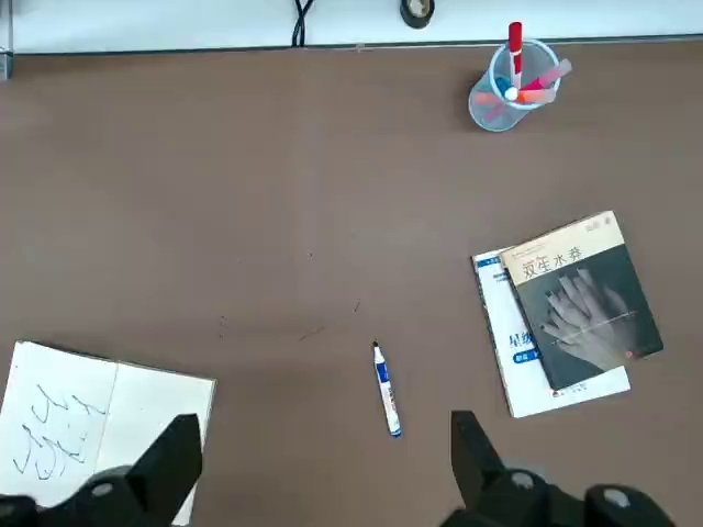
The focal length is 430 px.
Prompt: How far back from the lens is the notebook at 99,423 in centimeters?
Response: That's 59.1cm.

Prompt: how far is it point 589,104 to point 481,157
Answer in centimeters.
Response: It's about 17.9cm.

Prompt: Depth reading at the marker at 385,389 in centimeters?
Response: The camera is 59.9cm from the marker at 385,389.

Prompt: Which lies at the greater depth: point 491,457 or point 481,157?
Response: My answer is point 481,157.

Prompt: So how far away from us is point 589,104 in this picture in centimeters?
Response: About 62.2cm from the camera.

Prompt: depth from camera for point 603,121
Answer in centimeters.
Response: Maybe 62.1cm.

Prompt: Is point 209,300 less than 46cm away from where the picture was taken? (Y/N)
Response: N

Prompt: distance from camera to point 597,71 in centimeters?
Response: It's 62.3cm away.

